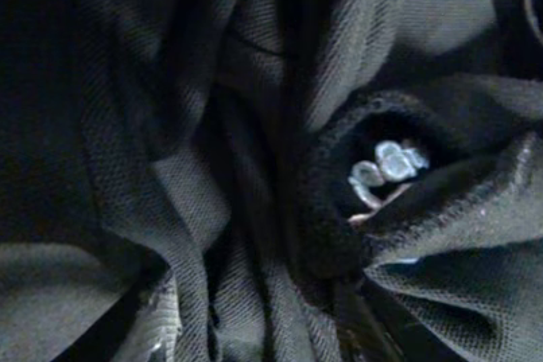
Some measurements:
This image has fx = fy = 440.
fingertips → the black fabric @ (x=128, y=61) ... 5 cm.
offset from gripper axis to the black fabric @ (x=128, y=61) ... Left: 2 cm, up: 5 cm.
